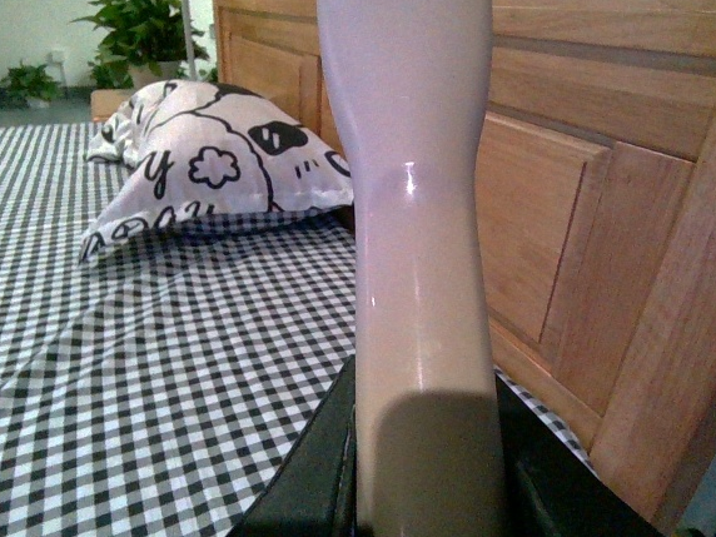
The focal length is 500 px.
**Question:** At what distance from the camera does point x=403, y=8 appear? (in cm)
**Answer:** 9.9 cm

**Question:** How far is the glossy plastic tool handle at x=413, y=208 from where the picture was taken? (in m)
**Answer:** 0.088 m

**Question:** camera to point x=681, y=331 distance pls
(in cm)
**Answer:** 36.2 cm

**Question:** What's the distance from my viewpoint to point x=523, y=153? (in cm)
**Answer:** 48.6 cm

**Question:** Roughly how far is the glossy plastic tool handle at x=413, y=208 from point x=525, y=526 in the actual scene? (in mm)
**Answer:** 52 mm

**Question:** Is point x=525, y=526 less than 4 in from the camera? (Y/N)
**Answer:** Y

